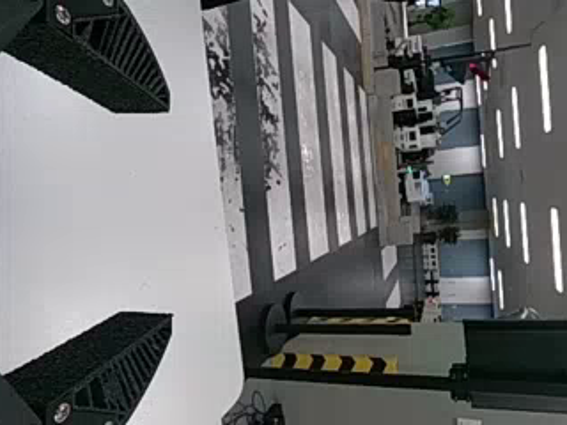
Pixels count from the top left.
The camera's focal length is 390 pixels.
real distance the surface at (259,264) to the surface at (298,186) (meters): 0.93
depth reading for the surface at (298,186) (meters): 3.16
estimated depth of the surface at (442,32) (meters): 12.65
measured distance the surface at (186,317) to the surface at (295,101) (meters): 2.87
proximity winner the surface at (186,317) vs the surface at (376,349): surface at (186,317)
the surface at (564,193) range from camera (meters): 4.92
